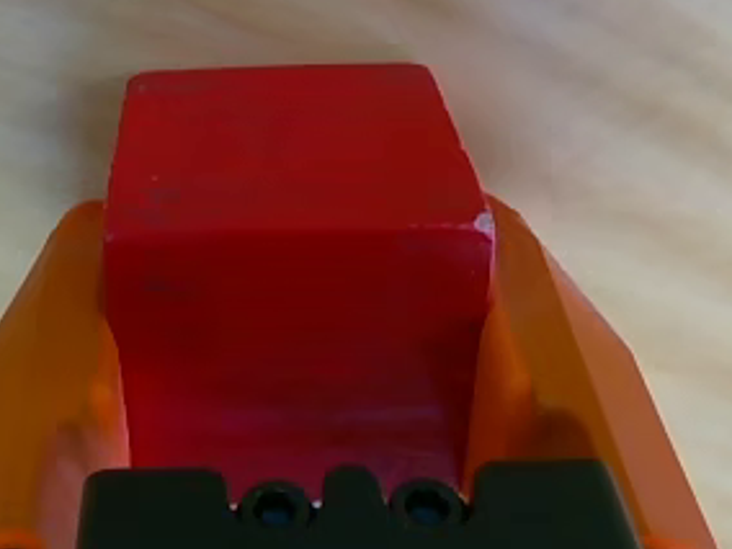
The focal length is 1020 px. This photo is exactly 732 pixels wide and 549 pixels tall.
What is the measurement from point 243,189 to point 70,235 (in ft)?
0.095

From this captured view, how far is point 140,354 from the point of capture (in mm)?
108

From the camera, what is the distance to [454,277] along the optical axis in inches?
4.20

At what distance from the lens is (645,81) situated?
0.142m

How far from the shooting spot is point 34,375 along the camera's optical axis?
10.0cm

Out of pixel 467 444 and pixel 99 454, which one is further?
pixel 467 444

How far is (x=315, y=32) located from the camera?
0.132 m

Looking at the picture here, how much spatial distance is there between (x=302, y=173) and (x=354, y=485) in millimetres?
40

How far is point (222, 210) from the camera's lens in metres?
0.104

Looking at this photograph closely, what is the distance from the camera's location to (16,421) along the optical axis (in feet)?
0.310

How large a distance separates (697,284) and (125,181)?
0.095 metres

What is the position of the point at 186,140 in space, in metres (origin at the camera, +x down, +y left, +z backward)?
(-0.016, 0.021, -0.116)

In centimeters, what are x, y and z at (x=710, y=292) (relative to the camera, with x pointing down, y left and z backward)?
(0.2, -5.2, -16.5)

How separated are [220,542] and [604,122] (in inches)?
3.65

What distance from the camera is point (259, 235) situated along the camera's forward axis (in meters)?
0.102

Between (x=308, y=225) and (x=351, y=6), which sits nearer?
(x=308, y=225)

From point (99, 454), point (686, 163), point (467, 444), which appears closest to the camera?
point (99, 454)

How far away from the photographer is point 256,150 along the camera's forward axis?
0.115 m

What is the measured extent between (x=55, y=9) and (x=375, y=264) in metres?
0.057

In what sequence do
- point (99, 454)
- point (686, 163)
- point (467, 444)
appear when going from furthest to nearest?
1. point (686, 163)
2. point (467, 444)
3. point (99, 454)

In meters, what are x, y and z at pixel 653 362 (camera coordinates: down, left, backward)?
(0.014, -0.045, -0.172)

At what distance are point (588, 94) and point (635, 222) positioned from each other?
0.077ft
